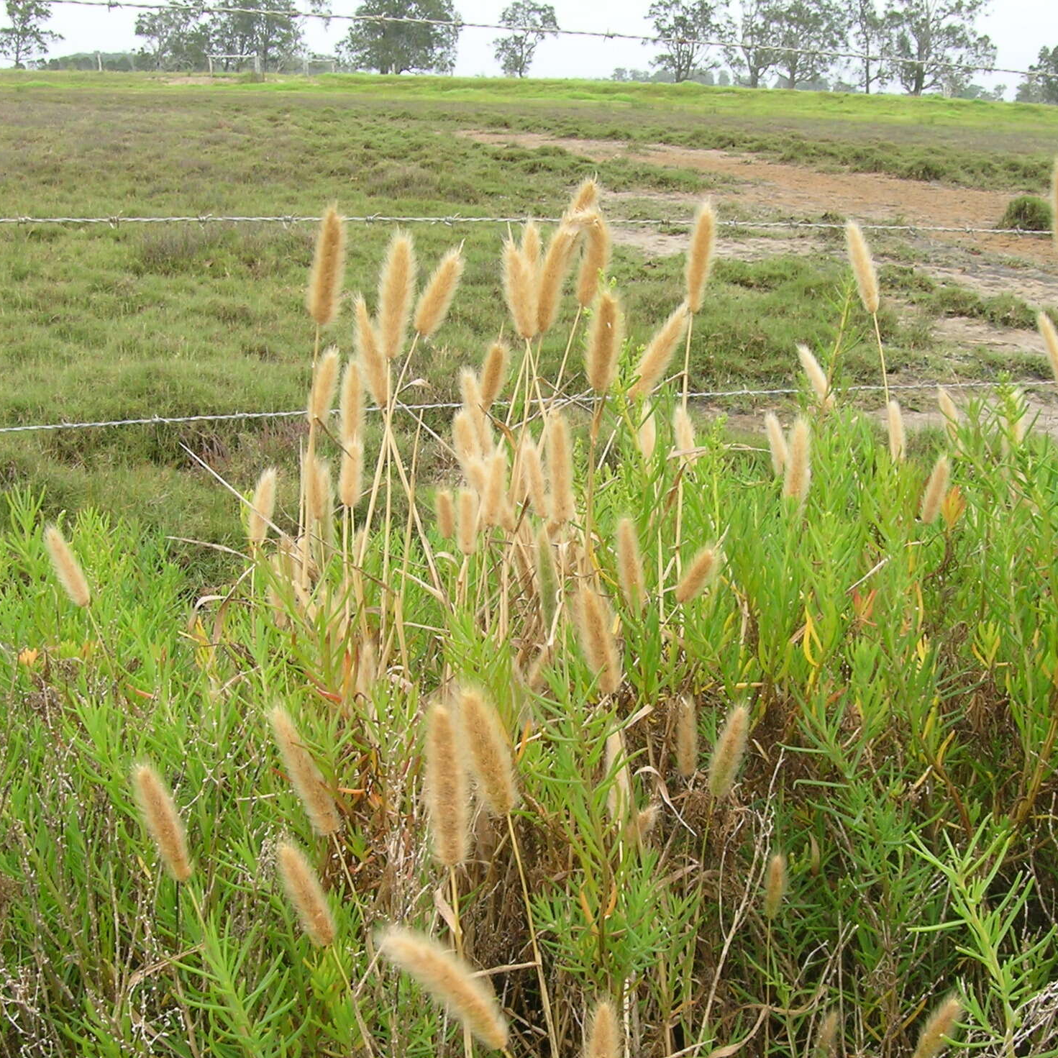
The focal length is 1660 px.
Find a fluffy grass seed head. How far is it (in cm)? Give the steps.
Location: (446, 787)
Edges: (439, 705), (452, 867)
Apparent size = sqrt((452 - 439)**2 + (867 - 705)**2) = 163 px
Real size ~ 6.5 cm
Depth = focal length * real size / apparent size = 1660 * 6.5 / 163 = 66.2 cm
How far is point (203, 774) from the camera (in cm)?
85.4
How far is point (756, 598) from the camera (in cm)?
90.5
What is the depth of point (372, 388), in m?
0.91
